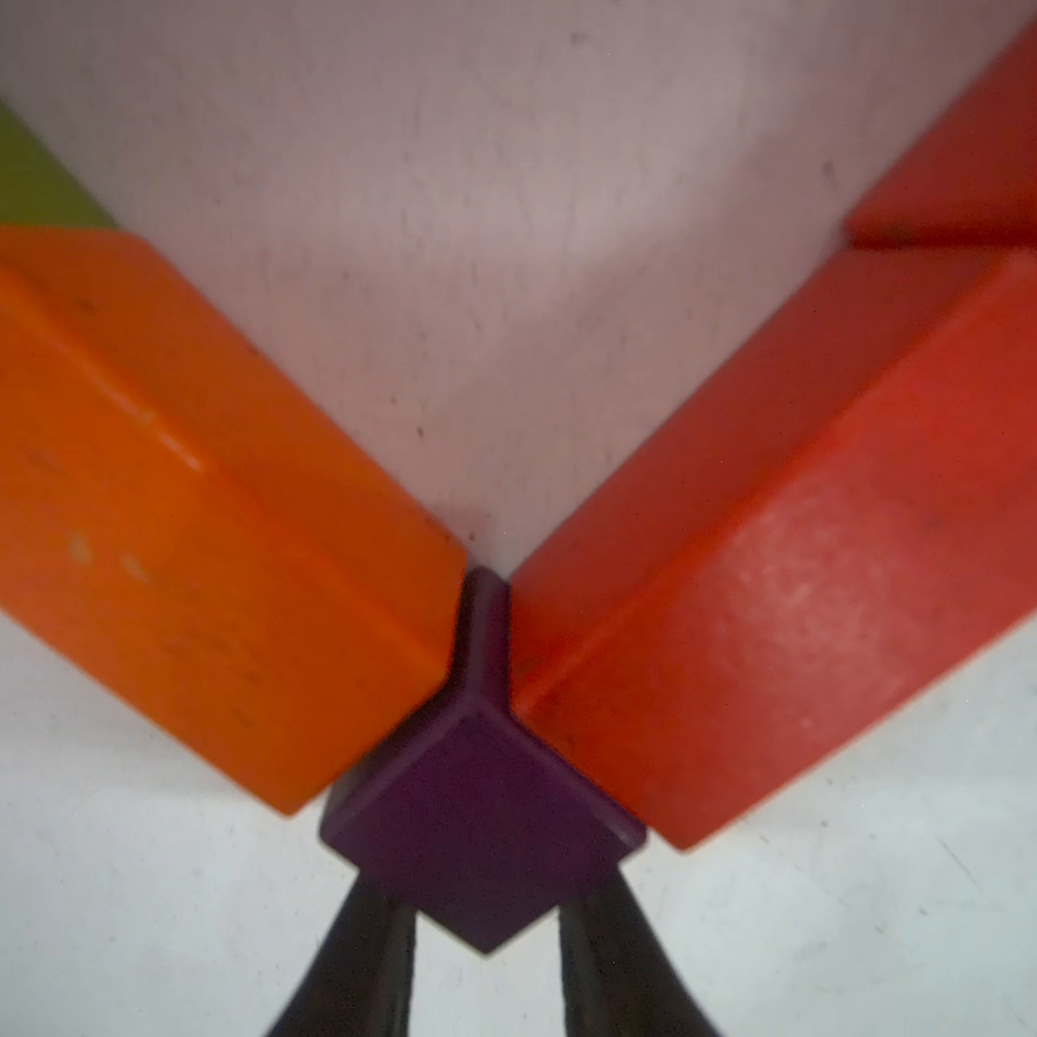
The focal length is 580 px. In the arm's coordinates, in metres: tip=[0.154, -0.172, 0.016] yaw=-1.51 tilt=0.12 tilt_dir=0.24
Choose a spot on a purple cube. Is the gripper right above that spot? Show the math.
Purple cube: at (479, 826)
Spot straight below the gripper: (482, 837)
Error right in the picture ≈ 0.001 m
Error up in the picture ≈ 0.025 m
Picture right, in the arm's axes = (cos(yaw), sin(yaw)) = (cos(-1.51), sin(-1.51)) = (0.061, -0.998)
Picture up, in the arm's axes = (-sin(yaw), cos(yaw)) = (0.998, 0.061)
Move = error right * picture right + error up * picture up = 0.001 * (0.061, -0.998) + 0.025 * (0.998, 0.061) = (0.025, 0.001) m
Target = tip + move = (0.154, -0.172) + (0.025, 0.001) = (0.179, -0.171) m
Distance to move = sqrt(0.025^2 + 0.001^2) = 0.025 m
Lined up (within 0.02 m)? 0.025 >= 0.02, so no
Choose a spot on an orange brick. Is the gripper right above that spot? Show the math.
Orange brick: at (136, 503)
Spot straight below the gripper: (482, 837)
Error right in the picture ≈ -0.032 m
Error up in the picture ≈ 0.062 m
Picture right, in the arm's axes = (cos(yaw), sin(yaw)) = (cos(-1.51), sin(-1.51)) = (0.061, -0.998)
Picture up, in the arm's axes = (-sin(yaw), cos(yaw)) = (0.998, 0.061)
Move = error right * picture right + error up * picture up = -0.032 * (0.061, -0.998) + 0.062 * (0.998, 0.061) = (0.060, 0.036) m
Target = tip + move = (0.154, -0.172) + (0.060, 0.036) = (0.214, -0.136) m
Distance to move = sqrt(0.060^2 + 0.036^2) = 0.070 m
Lined up (within 0.02 m)? 0.070 >= 0.02, so no
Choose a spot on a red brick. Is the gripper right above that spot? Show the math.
Red brick: at (843, 556)
Spot straight below the gripper: (482, 837)
Error right in the picture ≈ 0.035 m
Error up in the picture ≈ 0.057 m
Picture right, in the arm's axes = (cos(yaw), sin(yaw)) = (cos(-1.51), sin(-1.51)) = (0.061, -0.998)
Picture up, in the arm's axes = (-sin(yaw), cos(yaw)) = (0.998, 0.061)
Move = error right * picture right + error up * picture up = 0.035 * (0.061, -0.998) + 0.057 * (0.998, 0.061) = (0.059, -0.031) m
Target = tip + move = (0.154, -0.172) + (0.059, -0.031) = (0.213, -0.203) m
Distance to move = sqrt(0.059^2 + (-0.031)^2) = 0.067 m
Lined up (within 0.02 m)? 0.067 >= 0.02, so no
